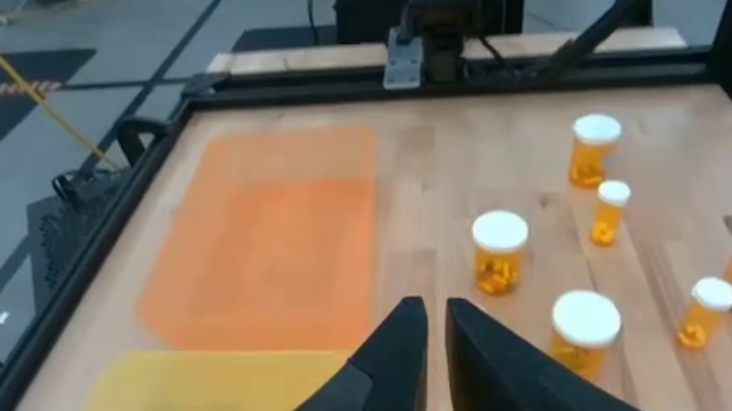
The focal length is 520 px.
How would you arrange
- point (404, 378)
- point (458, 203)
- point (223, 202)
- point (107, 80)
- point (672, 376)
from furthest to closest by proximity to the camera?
1. point (107, 80)
2. point (223, 202)
3. point (458, 203)
4. point (672, 376)
5. point (404, 378)

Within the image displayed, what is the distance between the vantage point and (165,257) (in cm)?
53.5

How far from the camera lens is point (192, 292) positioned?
1.632ft

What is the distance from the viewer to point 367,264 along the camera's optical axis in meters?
0.499

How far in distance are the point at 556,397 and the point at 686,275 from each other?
18.14 inches

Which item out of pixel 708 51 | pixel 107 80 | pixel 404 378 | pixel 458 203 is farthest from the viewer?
pixel 107 80

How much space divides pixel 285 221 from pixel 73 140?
223.4 cm

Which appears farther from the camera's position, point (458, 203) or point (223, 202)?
point (223, 202)

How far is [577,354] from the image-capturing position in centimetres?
34.7

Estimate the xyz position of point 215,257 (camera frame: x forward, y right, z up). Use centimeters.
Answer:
(53.0, -15.3, -5.4)

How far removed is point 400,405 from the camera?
6.2 centimetres

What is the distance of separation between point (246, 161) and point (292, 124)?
87 millimetres

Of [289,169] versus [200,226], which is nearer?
[200,226]

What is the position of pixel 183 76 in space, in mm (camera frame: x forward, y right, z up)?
(2762, -950, 668)

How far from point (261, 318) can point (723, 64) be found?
0.638 meters

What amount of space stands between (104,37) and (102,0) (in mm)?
691

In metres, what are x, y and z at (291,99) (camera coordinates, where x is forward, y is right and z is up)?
(0.731, -0.103, 0.147)

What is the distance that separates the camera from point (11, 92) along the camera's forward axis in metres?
2.845

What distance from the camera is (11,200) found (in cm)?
211.4

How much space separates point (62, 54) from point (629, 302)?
3.513 metres

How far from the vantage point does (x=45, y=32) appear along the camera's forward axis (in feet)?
11.315

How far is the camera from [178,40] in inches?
122.63

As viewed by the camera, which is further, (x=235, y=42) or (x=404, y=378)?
(x=235, y=42)
